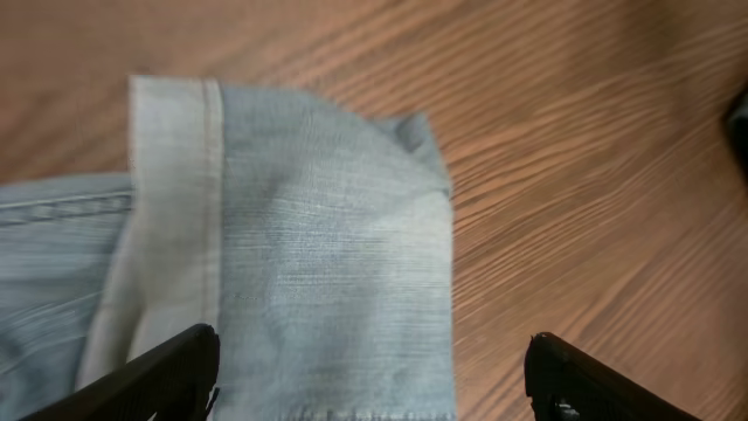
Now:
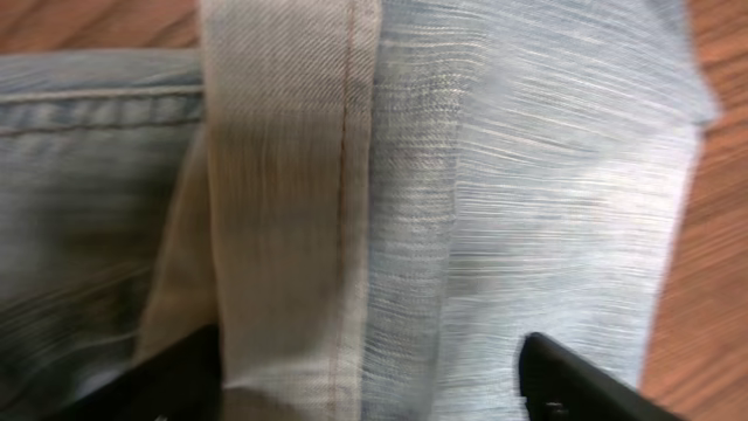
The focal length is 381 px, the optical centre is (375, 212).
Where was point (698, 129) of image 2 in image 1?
[441, 194]
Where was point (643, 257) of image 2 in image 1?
[427, 275]
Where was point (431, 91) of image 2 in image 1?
[255, 183]
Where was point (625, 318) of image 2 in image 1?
[425, 316]
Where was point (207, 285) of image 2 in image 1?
[135, 304]
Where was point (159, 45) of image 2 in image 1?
[107, 170]
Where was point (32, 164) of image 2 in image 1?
[34, 238]
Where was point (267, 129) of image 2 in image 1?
[171, 211]
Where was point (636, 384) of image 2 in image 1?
[446, 364]
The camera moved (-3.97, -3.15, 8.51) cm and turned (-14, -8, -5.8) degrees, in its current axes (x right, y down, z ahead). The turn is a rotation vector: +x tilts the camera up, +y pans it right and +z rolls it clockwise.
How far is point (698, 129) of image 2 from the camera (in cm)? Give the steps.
Same point in image 1: (441, 194)
Lens distortion: small
Corrected for the turn = (441, 194) rotated by (14, 8, 5.8) degrees = (508, 106)
Disparity in x = 508 - 698 = -190 px
Pixels from centre = 508 - 375 = 133 px
Depth = (focal length * move right - pixels from centre * move ahead) / disparity = (381 * (-3.97) - 133 * 8.51) / (-190) = (-1512.57 - 1131.83) / (-190) = -2644.4 / (-190) = 13.9 cm
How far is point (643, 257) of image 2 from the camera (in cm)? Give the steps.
Same point in image 1: (427, 275)
Lens distortion: small
Corrected for the turn = (427, 275) rotated by (14, 8, 5.8) degrees = (480, 189)
Disparity in x = 480 - 643 = -163 px
Pixels from centre = 480 - 375 = 105 px
Depth = (focal length * move right - pixels from centre * move ahead) / disparity = (381 * (-3.97) - 105 * 8.51) / (-163) = (-1512.57 - 893.55) / (-163) = -2406.12 / (-163) = 14.8 cm
